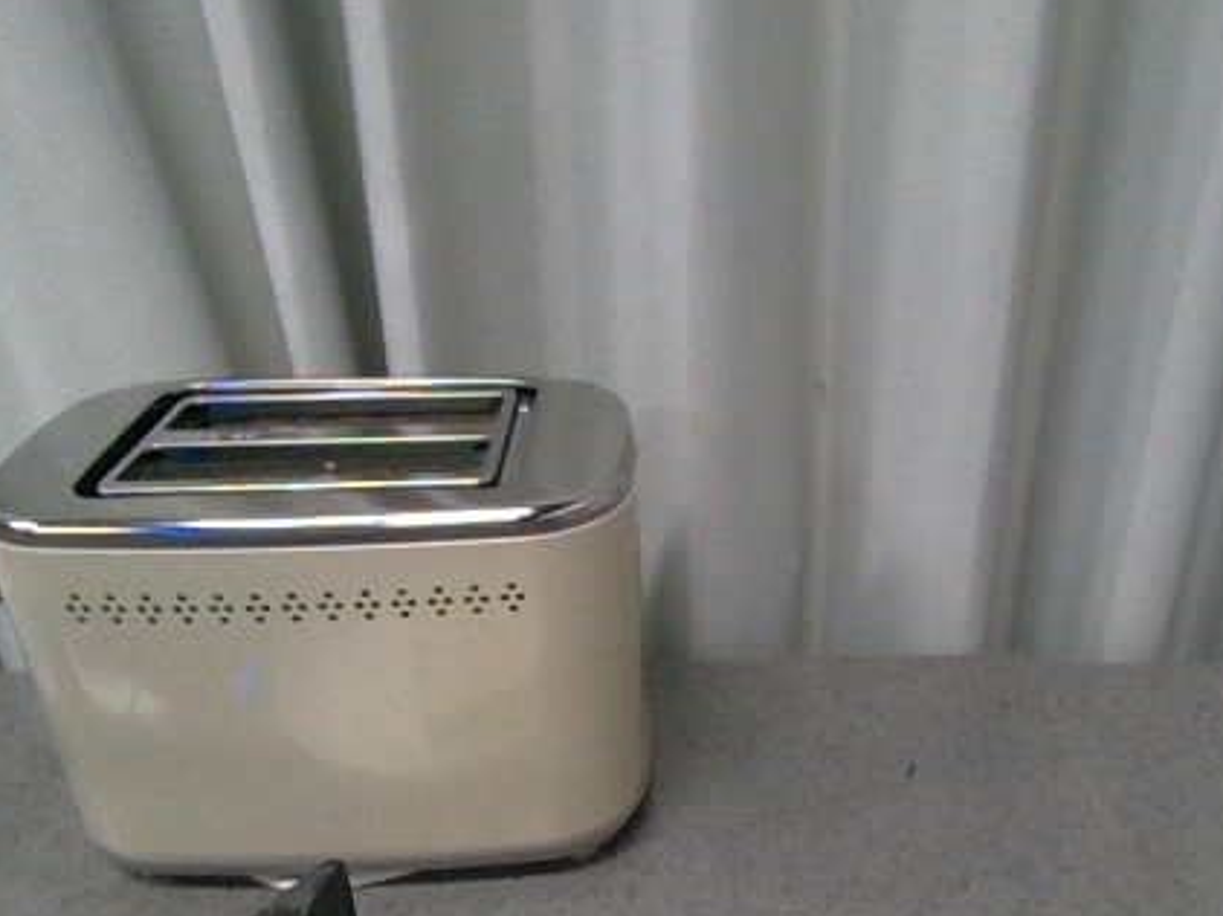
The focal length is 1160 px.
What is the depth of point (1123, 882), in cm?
51.0
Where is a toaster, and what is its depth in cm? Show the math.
Location: (326, 613)
Endpoints: (15, 630), (639, 630)
Size in pixels = 639 - 15 = 624 px
Physical size ≈ 23.9 cm
Distance = focal length × physical size / size in pixels = 1160 × 23.9 / 624 = 44.4 cm
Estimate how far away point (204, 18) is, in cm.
52.2
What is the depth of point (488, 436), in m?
0.478
